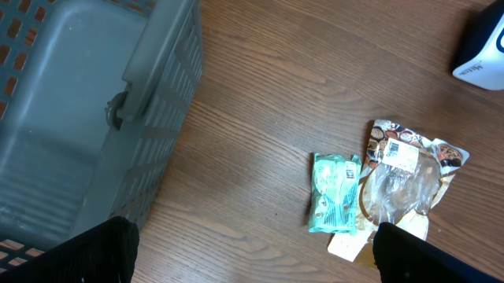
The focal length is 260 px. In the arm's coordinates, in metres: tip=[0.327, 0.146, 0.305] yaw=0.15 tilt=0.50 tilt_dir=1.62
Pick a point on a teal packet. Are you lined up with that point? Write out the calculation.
Teal packet: pixel (336, 170)
Where the gripper would land: (240, 171)
Gap right in the image ≈ 0.145 m
Gap up in the image ≈ 0.004 m
Image right, in the arm's axes = (cos(yaw), sin(yaw)) = (cos(0.15), sin(0.15)) = (0.989, 0.149)
Image up, in the arm's axes = (-sin(yaw), cos(yaw)) = (-0.149, 0.989)
Move = gap right × image right + gap up × image up = 0.145 × (0.989, 0.149) + 0.004 × (-0.149, 0.989) = (0.143, 0.026) m
New position = tip + move = (0.327, 0.146) + (0.143, 0.026) = (0.470, 0.172) m
Length of the move = √(0.143² + 0.026²) = 0.145 m
Lined up (within 0.02 m)? 0.145 ≥ 0.02, so no
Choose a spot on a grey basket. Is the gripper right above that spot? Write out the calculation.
Grey basket: pixel (90, 49)
Where the gripper would land: (240, 171)
Gap right in the image ≈ -0.228 m
Gap up in the image ≈ 0.181 m
Image right, in the arm's axes = (cos(yaw), sin(yaw)) = (cos(0.15), sin(0.15)) = (0.989, 0.149)
Image up, in the arm's axes = (-sin(yaw), cos(yaw)) = (-0.149, 0.989)
Move = gap right × image right + gap up × image up = -0.228 × (0.989, 0.149) + 0.181 × (-0.149, 0.989) = (-0.252, 0.145) m
New position = tip + move = (0.327, 0.146) + (-0.252, 0.145) = (0.075, 0.291) m
Length of the move = √((-0.252)² + 0.145²) = 0.291 m
Lined up (within 0.02 m)? 0.291 ≥ 0.02, so no
